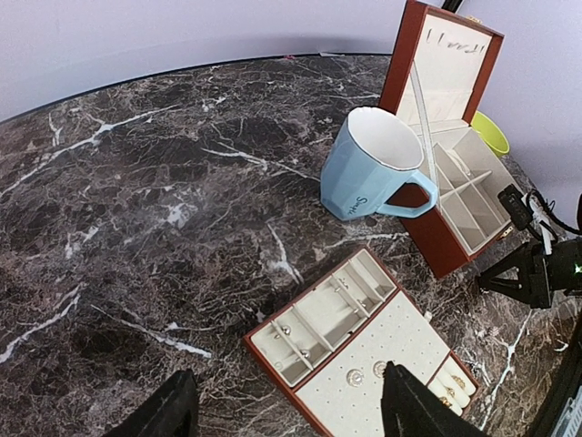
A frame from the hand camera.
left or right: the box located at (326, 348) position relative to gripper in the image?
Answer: Right.
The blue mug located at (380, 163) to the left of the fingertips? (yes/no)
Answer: No.
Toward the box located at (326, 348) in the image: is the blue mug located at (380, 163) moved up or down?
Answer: Down.
